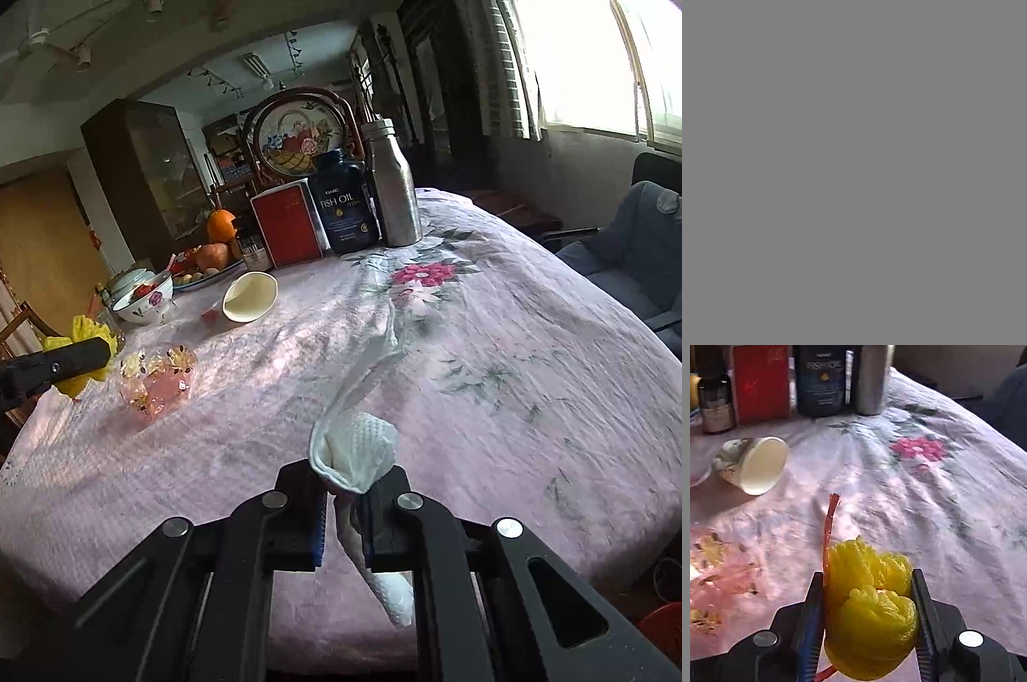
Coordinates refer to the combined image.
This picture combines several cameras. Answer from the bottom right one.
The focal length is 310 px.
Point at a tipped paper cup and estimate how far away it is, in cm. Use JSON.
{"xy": [763, 465], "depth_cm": 34.3}
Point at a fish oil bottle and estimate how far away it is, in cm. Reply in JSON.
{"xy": [823, 367], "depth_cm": 45.2}
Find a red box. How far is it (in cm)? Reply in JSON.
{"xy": [760, 377], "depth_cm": 43.8}
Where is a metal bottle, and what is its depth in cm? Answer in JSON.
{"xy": [876, 357], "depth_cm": 47.8}
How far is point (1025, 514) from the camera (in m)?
0.363
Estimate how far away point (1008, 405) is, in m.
1.063
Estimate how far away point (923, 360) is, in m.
1.508
